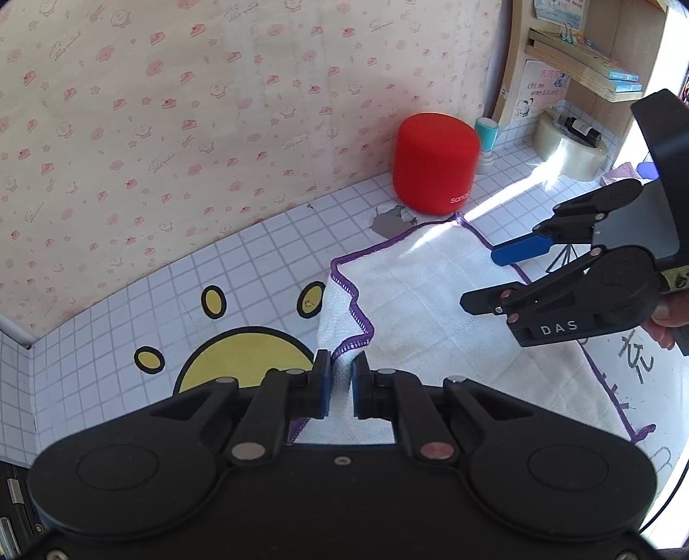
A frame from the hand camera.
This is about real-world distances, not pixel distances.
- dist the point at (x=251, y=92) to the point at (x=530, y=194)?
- 30.4 centimetres
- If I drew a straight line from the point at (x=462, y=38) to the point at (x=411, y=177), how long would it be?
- 15.7 centimetres
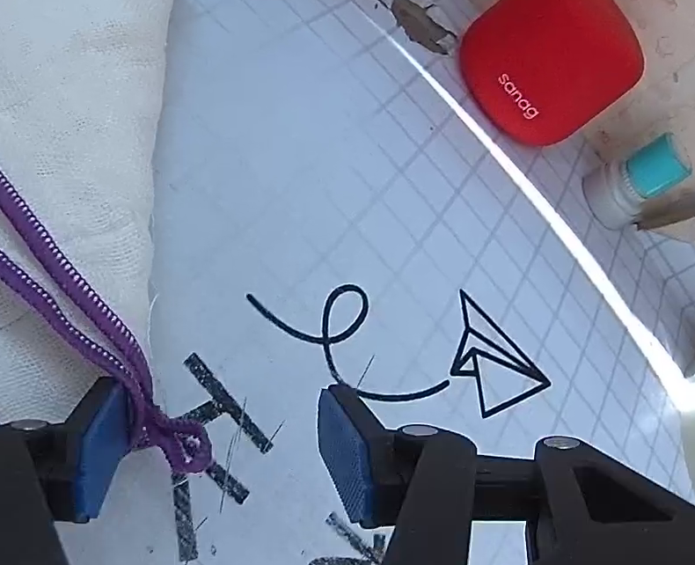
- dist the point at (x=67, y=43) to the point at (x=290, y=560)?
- 17.4 centimetres
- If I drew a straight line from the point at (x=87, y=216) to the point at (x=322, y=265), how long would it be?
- 8.4 centimetres
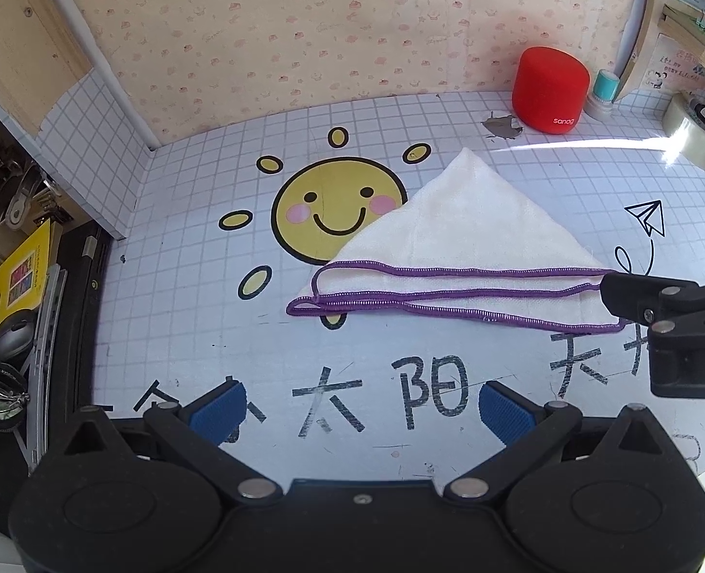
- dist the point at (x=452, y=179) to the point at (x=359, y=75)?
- 17.4 centimetres
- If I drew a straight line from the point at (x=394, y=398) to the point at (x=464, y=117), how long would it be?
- 29.0 centimetres
